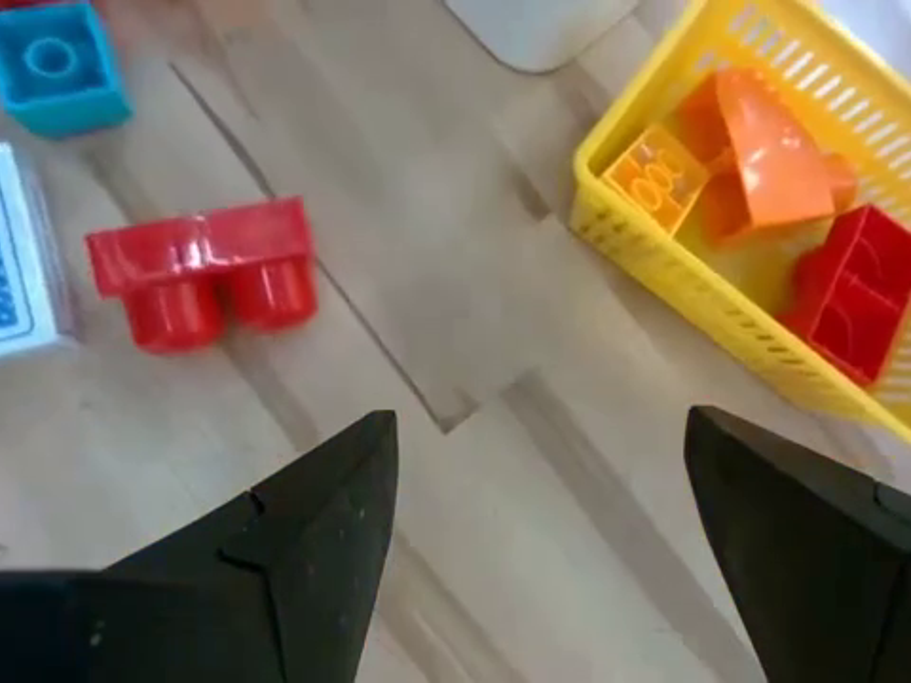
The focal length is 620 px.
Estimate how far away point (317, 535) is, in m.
0.069
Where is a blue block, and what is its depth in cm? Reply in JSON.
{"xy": [55, 69], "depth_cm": 19.8}
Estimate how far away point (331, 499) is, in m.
0.072
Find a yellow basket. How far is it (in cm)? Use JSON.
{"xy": [758, 351], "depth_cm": 22.8}
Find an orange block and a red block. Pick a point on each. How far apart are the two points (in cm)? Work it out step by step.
Orange block: at (655, 184), depth: about 22.8 cm
Red block: at (860, 285), depth: about 22.1 cm
Offset across the image: about 8.1 cm
Depth offset = 22.8 - 22.1 = 0.7 cm
Total distance = sqrt(offset across the image^2 + depth offset^2) = sqrt(8.1^2 + 0.7^2) = 8.1 cm
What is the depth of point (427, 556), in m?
0.219
